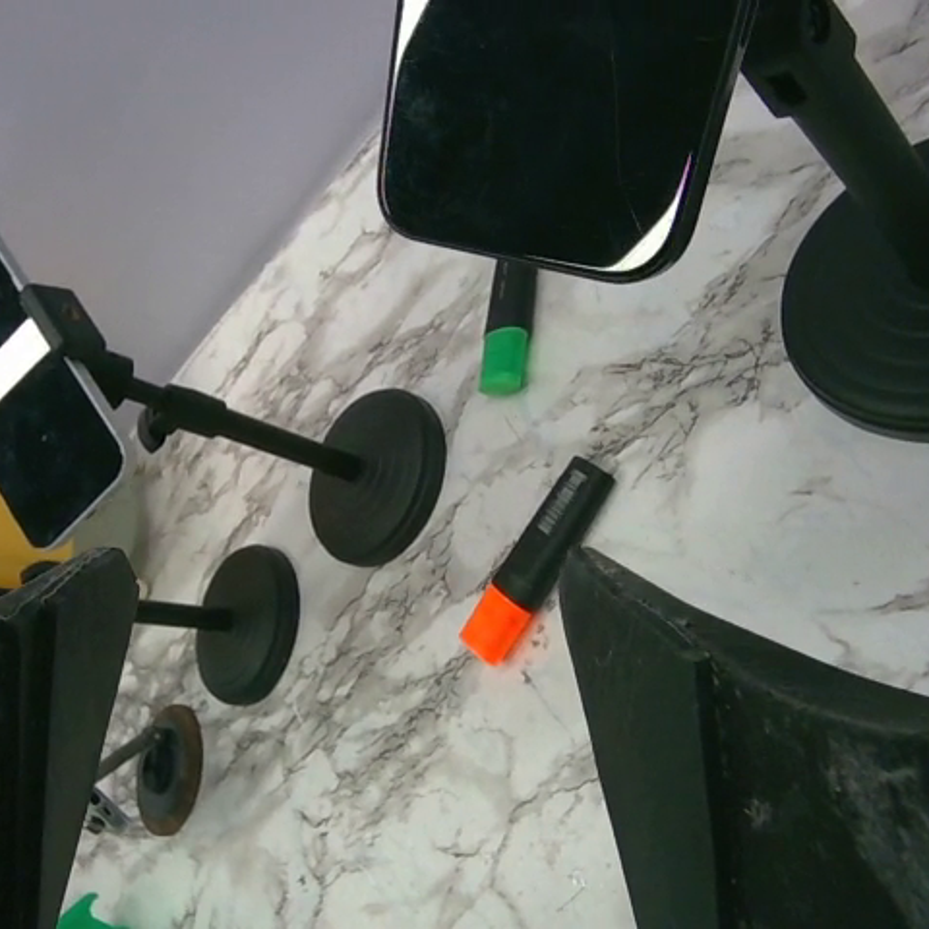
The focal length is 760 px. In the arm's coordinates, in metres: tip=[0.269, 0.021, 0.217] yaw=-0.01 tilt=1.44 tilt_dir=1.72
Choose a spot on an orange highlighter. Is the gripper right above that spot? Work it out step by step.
Orange highlighter: pixel (527, 575)
Spot straight below the gripper: (795, 701)
Offset right in the picture ≈ -0.096 m
Offset up in the picture ≈ 0.070 m
Picture right, in the arm's axes = (cos(yaw), sin(yaw)) = (cos(-0.01), sin(-0.01)) = (1.000, -0.010)
Picture up, in the arm's axes = (-sin(yaw), cos(yaw)) = (0.010, 1.000)
Move = offset right * picture right + offset up * picture up = -0.096 * (1.000, -0.010) + 0.070 * (0.010, 1.000) = (-0.095, 0.071) m
Goal = tip + move = (0.269, 0.021) + (-0.095, 0.071) = (0.174, 0.092) m
Distance to move = sqrt((-0.095)^2 + 0.071^2) = 0.119 m
Lined up (within 0.02 m)? 0.119 >= 0.02, so no
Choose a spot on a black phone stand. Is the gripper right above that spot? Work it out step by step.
Black phone stand: pixel (883, 291)
Spot straight below the gripper: (795, 701)
Offset right in the picture ≈ 0.074 m
Offset up in the picture ≈ 0.127 m
Picture right, in the arm's axes = (cos(yaw), sin(yaw)) = (cos(-0.01), sin(-0.01)) = (1.000, -0.010)
Picture up, in the arm's axes = (-sin(yaw), cos(yaw)) = (0.010, 1.000)
Move = offset right * picture right + offset up * picture up = 0.074 * (1.000, -0.010) + 0.127 * (0.010, 1.000) = (0.075, 0.126) m
Goal = tip + move = (0.269, 0.021) + (0.075, 0.126) = (0.344, 0.147) m
Distance to move = sqrt(0.075^2 + 0.126^2) = 0.147 m
Lined up (within 0.02 m)? 0.147 >= 0.02, so no
